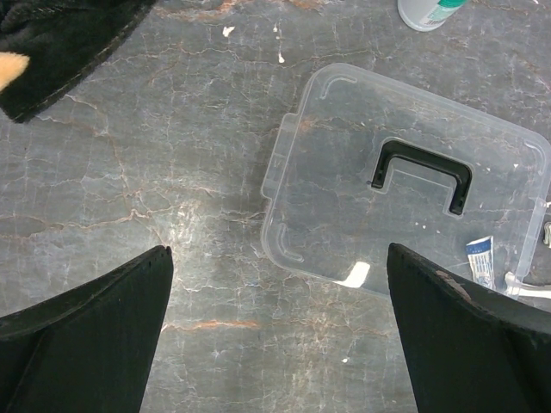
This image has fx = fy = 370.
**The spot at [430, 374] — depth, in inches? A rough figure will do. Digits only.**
4

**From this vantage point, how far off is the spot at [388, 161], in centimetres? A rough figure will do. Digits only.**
29

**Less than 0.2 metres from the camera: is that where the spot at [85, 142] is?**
no

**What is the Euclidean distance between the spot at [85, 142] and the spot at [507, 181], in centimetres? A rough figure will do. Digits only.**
35

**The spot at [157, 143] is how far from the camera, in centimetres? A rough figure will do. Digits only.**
30

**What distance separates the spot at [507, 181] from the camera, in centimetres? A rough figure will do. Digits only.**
32

